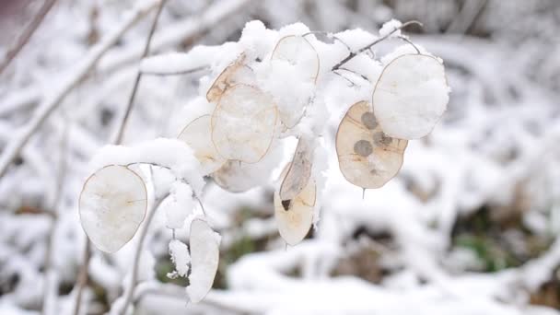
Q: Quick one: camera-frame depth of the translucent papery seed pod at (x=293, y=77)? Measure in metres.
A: 0.357 m
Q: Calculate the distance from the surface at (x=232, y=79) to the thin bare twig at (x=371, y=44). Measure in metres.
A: 0.065 m
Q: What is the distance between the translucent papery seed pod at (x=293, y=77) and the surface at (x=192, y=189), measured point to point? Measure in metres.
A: 0.069 m
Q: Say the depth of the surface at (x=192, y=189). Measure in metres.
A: 0.377 m
